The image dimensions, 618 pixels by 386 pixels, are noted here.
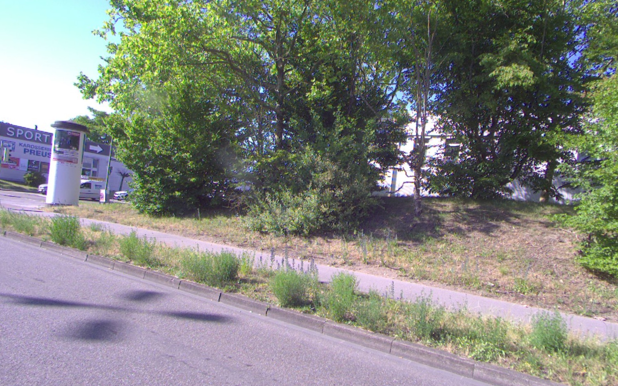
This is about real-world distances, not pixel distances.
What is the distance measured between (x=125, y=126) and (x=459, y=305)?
14.4m

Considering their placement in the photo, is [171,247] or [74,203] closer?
[171,247]

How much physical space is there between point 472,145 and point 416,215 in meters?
4.07

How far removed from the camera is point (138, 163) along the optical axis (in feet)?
54.5

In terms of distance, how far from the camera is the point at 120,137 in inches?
690

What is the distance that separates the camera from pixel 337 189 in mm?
12501

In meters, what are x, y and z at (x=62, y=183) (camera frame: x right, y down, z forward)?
(-11.93, -0.40, 20.26)

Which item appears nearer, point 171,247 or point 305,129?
point 171,247

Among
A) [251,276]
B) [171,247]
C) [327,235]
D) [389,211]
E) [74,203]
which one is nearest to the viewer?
[251,276]

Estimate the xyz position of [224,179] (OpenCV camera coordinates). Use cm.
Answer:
(-322, -50, 1561)

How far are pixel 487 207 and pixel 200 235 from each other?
9.62 metres

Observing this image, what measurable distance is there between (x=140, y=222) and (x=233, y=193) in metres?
3.91

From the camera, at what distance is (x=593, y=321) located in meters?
6.82

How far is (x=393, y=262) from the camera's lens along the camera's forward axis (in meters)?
10.3

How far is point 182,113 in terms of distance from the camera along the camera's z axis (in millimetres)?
15643

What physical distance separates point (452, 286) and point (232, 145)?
8.44 m

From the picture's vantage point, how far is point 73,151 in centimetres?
2051

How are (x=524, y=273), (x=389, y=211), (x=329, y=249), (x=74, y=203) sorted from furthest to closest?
(x=74, y=203) > (x=389, y=211) > (x=329, y=249) > (x=524, y=273)

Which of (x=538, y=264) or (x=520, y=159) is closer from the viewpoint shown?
(x=538, y=264)

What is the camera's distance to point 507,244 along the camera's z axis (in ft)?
34.7

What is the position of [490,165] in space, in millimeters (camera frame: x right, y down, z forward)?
(6230, -891, 13687)

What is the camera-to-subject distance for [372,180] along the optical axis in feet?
44.9

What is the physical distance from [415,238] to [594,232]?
4.35m
